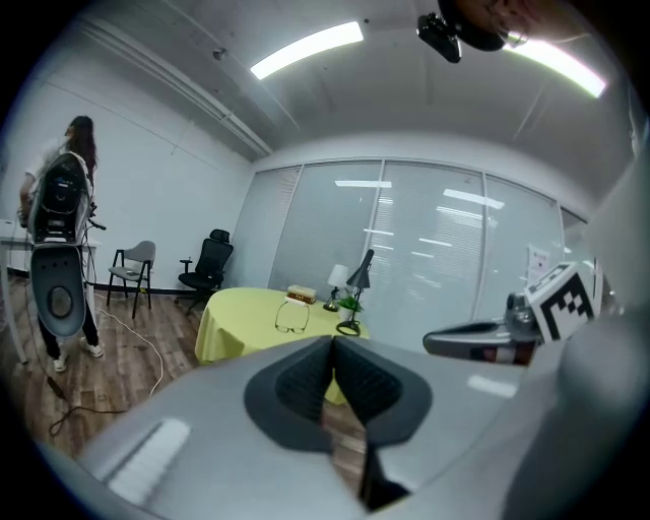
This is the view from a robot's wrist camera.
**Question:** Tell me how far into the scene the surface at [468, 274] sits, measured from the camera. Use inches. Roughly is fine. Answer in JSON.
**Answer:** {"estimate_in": 41}

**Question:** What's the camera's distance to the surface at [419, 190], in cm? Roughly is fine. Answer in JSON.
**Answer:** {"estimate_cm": 133}

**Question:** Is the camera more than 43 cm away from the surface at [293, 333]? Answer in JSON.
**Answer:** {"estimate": true}

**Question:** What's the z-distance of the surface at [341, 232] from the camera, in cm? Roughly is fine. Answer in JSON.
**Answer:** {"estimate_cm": 159}

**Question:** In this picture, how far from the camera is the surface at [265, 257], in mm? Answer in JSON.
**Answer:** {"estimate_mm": 1975}

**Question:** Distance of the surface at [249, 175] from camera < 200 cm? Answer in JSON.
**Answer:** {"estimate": false}

